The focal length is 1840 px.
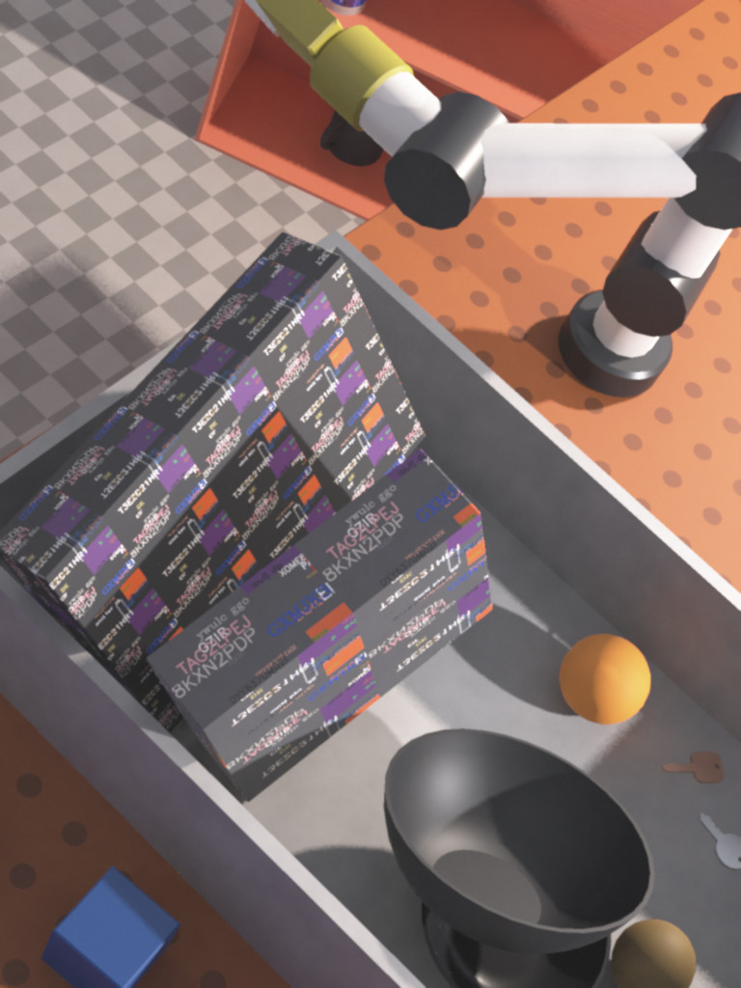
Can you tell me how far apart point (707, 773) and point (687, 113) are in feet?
2.27

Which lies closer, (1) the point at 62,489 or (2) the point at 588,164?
(1) the point at 62,489

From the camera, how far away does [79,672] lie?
3.760 ft

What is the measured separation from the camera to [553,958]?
4.109 ft

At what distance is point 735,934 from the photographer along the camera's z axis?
1.31 metres

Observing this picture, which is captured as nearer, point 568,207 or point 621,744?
point 621,744

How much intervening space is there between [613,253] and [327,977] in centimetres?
74.2

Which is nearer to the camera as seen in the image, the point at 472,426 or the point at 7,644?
the point at 7,644

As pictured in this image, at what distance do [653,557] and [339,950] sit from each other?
0.39 meters

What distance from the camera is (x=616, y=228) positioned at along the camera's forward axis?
164.7cm

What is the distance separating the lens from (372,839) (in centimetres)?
126.6

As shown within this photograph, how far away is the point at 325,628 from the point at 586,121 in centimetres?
76.6

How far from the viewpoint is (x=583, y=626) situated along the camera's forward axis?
1.41m

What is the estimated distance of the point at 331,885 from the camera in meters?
1.24

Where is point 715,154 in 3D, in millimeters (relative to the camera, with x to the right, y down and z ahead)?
(247, -243, 1320)

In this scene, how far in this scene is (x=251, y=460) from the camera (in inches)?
46.92

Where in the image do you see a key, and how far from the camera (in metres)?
(700, 767), 1.368 metres

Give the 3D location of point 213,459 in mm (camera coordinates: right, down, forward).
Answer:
(-99, -22, 1165)
